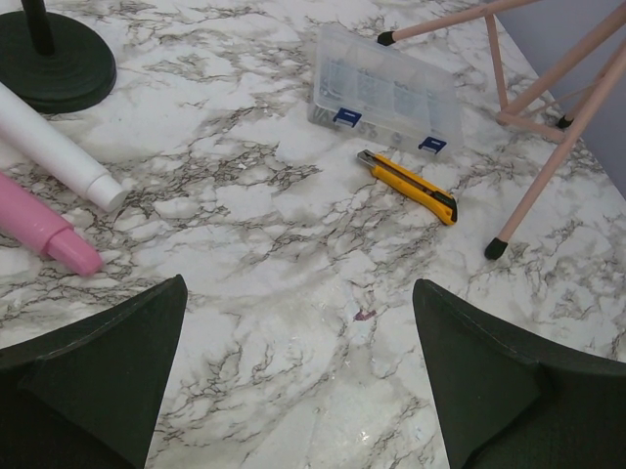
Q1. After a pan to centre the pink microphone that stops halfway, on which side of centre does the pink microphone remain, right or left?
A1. left

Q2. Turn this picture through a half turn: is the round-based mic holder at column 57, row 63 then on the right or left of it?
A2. right

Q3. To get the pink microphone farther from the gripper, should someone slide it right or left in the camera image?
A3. left

